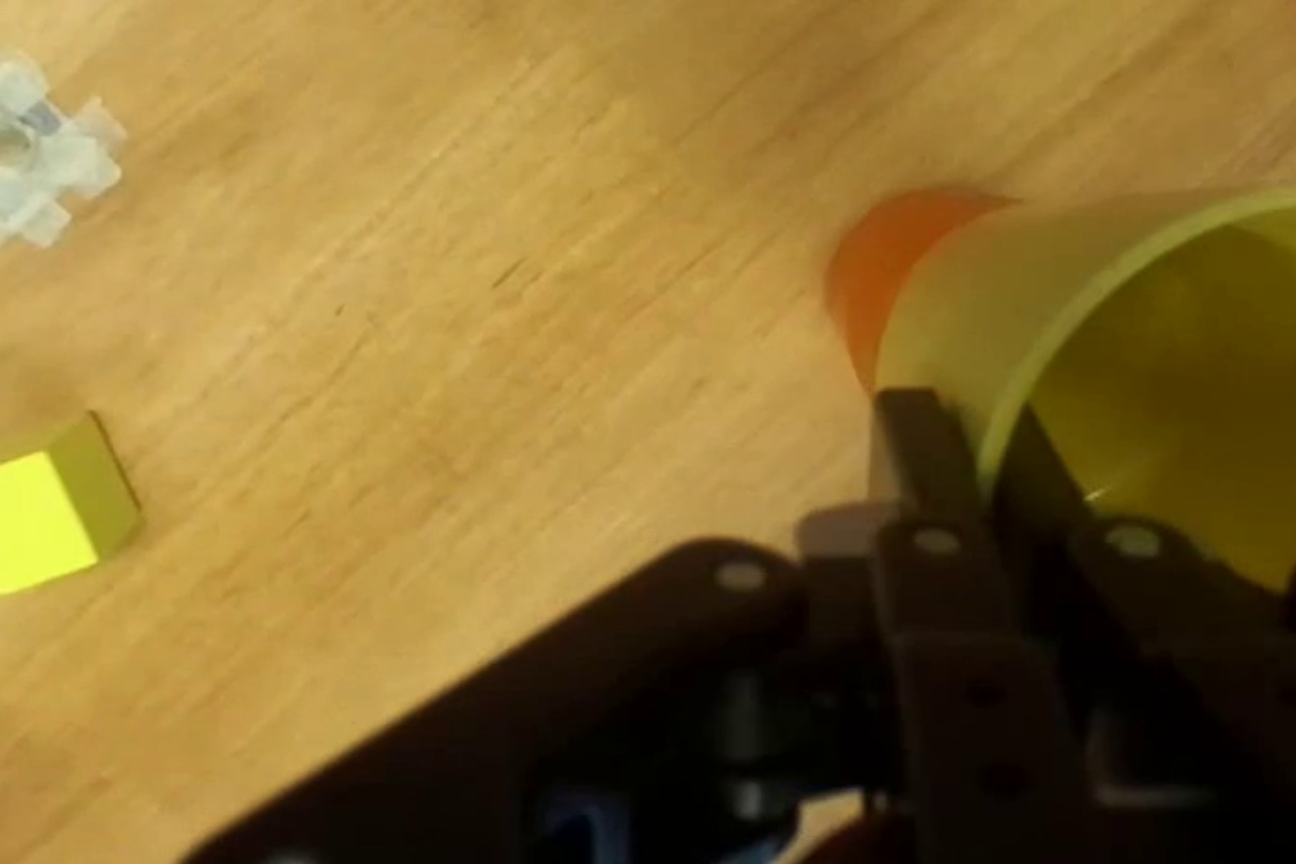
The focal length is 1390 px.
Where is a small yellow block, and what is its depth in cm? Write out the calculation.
Position in the image: (46, 507)
Endpoints: (20, 457), (75, 569)
Size in the image = sqrt((75 - 20)^2 + (569 - 457)^2) = 125 px
Actual size: about 3.3 cm
Depth = focal length * actual size / size in the image = 1390 * 3.3 / 125 = 36.7 cm
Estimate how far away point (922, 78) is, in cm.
39.3
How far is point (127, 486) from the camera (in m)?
0.39
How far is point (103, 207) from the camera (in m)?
0.37
